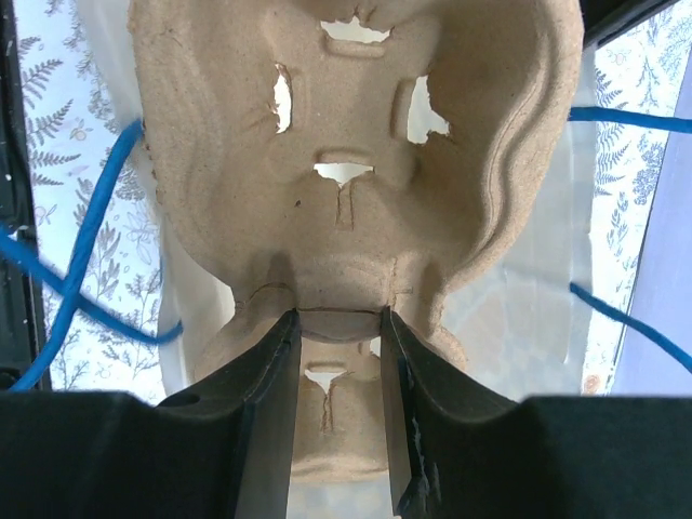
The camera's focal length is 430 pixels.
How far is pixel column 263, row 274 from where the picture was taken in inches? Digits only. 5
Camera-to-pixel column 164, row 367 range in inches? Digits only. 17
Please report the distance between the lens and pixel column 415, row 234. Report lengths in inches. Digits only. 6
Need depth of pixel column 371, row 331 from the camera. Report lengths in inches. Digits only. 5
